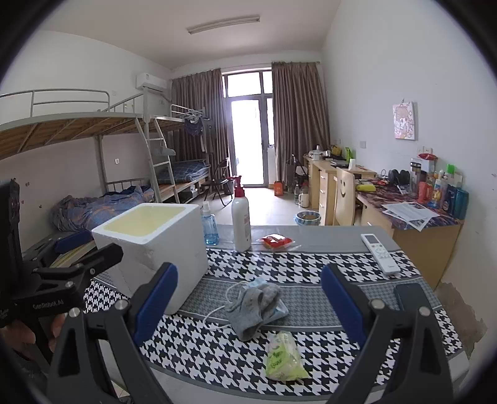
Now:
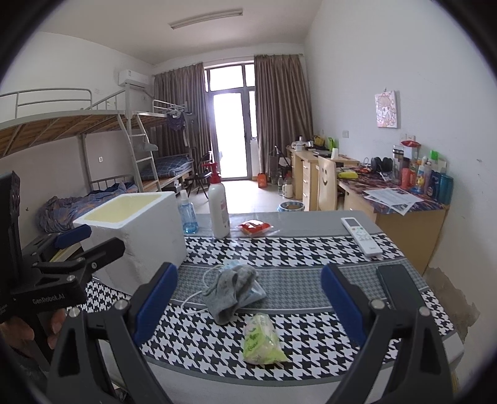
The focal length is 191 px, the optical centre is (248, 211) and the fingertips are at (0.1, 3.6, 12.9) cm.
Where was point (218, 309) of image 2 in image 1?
[243, 326]
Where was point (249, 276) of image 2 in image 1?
[275, 295]
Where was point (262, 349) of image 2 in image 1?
[286, 367]
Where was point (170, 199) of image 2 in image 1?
[194, 214]
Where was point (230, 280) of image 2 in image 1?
[256, 298]
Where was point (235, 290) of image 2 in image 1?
[260, 308]
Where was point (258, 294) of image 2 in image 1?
[282, 312]
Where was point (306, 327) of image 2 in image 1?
[326, 345]
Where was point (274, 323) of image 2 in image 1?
[295, 341]
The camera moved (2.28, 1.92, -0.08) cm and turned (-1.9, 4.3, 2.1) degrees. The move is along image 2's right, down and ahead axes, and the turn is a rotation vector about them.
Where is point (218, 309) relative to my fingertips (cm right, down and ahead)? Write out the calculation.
In image 1: (243, 326)
Lens distortion: too large to triangulate
Depth by eye ≈ 24.2 cm
Right of the camera ≈ -4.2 cm
Down from the camera ≈ 13.7 cm
Offset = (right, down, depth) − fingertips = (-4.2, 13.7, 24.2) − (0.1, 3.6, 12.9) = (-4.3, 10.1, 11.3) cm
Between the fingers? no
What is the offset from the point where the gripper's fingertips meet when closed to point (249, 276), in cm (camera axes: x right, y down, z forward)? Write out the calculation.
In image 1: (275, 295)
Lens distortion: too large to triangulate
Depth by eye ≈ 26.7 cm
Right of the camera ≈ 0.2 cm
Down from the camera ≈ 9.4 cm
Offset = (right, down, depth) − fingertips = (0.2, 9.4, 26.7) − (0.1, 3.6, 12.9) = (0.1, 5.8, 13.8) cm
Between the fingers? no
